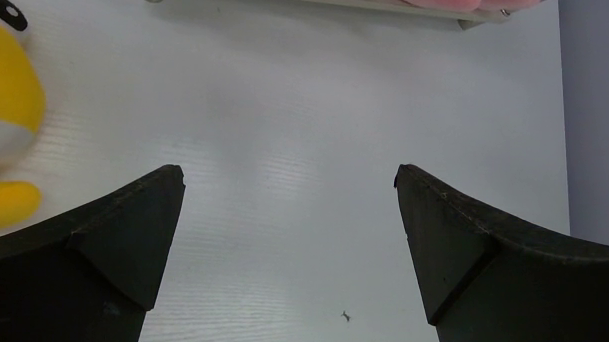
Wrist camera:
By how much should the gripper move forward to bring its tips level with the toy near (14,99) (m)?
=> 0.064 m.
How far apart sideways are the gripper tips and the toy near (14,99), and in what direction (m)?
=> Left: 0.152 m.
